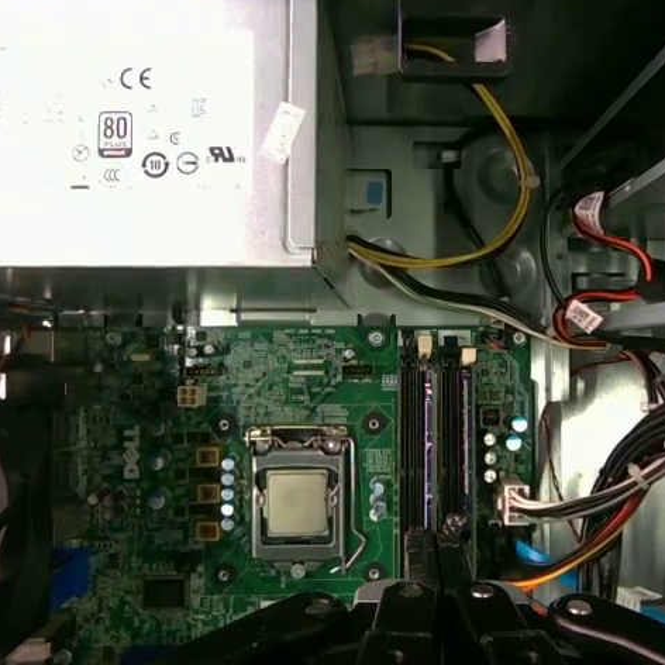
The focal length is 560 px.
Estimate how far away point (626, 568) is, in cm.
30.0
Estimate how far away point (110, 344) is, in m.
0.279
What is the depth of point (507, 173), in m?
0.299
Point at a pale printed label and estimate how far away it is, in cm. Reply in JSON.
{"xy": [109, 116], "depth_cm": 14.2}
